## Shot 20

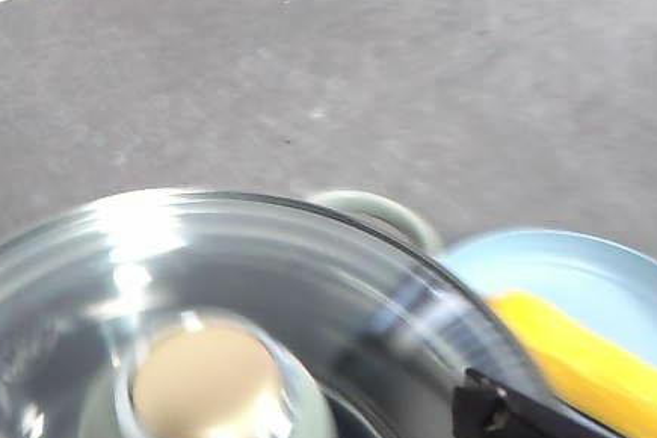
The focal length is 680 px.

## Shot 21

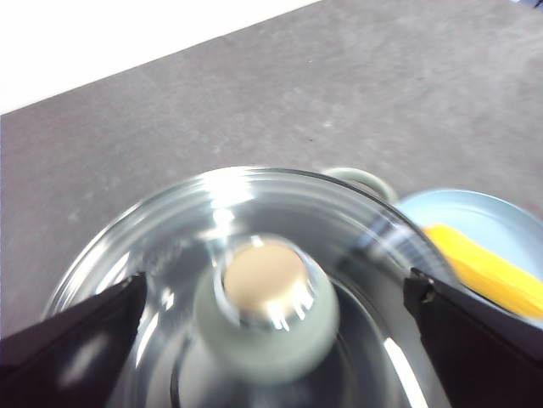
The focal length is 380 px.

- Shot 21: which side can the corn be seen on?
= right
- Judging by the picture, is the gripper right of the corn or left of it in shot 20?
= left
